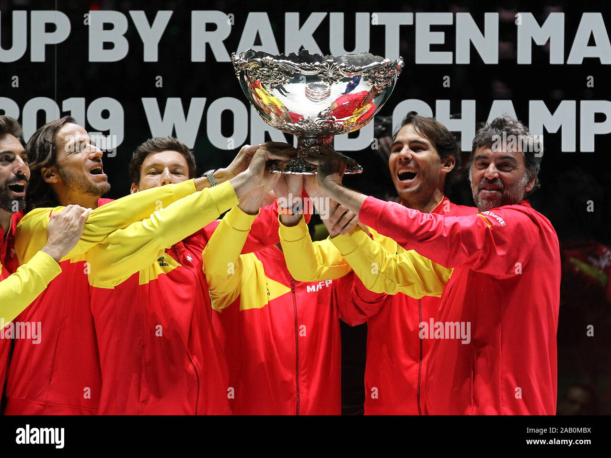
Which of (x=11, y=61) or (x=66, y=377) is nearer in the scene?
(x=66, y=377)

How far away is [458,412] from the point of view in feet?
11.5

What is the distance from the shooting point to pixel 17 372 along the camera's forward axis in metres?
3.74

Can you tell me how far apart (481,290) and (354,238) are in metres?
0.74

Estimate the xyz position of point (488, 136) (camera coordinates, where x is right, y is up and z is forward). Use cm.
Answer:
(99, 50, 365)

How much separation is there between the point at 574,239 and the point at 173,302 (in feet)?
9.03

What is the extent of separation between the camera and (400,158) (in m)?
4.12

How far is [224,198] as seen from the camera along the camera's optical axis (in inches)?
138

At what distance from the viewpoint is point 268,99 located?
336 cm

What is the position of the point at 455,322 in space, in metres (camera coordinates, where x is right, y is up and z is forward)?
(0.76, -0.48, 3.47)

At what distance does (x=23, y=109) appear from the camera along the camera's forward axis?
177 inches

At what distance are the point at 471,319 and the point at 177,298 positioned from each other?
1575 millimetres

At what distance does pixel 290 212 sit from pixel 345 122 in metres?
0.63

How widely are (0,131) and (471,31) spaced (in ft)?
9.89

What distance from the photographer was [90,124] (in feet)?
14.9

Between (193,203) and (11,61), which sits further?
(11,61)

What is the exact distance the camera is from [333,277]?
13.2 feet

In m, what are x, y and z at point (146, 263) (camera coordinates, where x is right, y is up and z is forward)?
(-0.82, -0.18, 3.51)

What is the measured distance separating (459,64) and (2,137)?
290 cm

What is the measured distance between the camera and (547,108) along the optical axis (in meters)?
4.59

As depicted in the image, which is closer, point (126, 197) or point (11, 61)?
point (126, 197)
